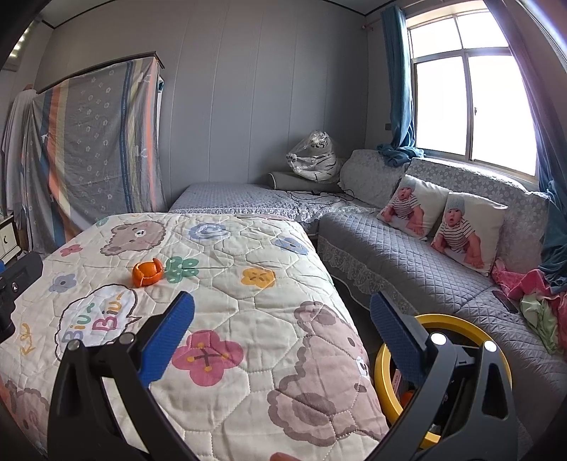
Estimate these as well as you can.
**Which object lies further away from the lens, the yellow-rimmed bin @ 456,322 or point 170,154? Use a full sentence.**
Of the pair the yellow-rimmed bin @ 456,322 and point 170,154, the one farther out is point 170,154.

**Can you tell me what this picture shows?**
A gripper reaches over a surface covered with a quilted floral and bear-patterned cloth, with a grey sofa, blue curtains and a bright window behind it.

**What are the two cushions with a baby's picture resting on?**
They are resting on the grey quilted sofa.

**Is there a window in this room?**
Yes, there is.

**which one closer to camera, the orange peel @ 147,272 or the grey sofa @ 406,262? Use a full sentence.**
Checking the orange peel @ 147,272 against the grey sofa @ 406,262, the one with less depth is the orange peel.

